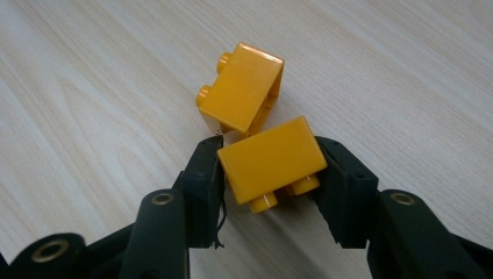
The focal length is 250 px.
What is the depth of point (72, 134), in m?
0.12
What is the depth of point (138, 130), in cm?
12.2
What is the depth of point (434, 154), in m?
0.11
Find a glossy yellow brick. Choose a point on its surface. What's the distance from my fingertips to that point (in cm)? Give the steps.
Where the fingertips would meet: pixel (266, 154), depth ~ 11.2 cm
Glossy yellow brick: pixel (274, 161), depth ~ 7.7 cm
Forward = object depth - fingertip depth = 7.7 - 11.2 = -3.5 cm
Right of the fingertips ~ 0.0 cm
Down from the fingertips ~ 0.0 cm
Distance = sqrt(forward**2 + right**2 + down**2) = sqrt((-3.5)**2 + 0.0**2 + 0.0**2) = 3.5 cm
